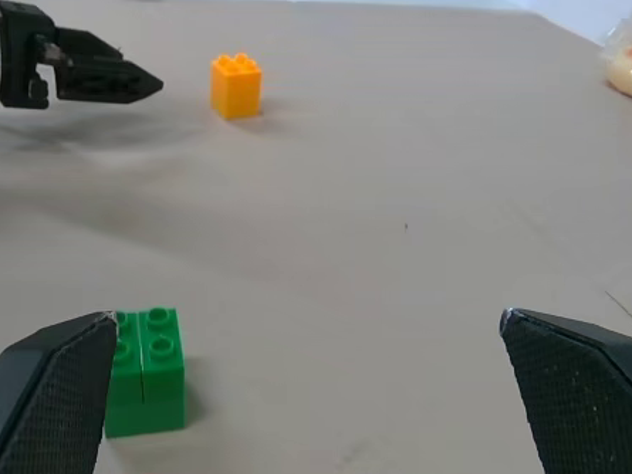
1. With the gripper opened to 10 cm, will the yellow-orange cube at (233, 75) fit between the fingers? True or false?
true
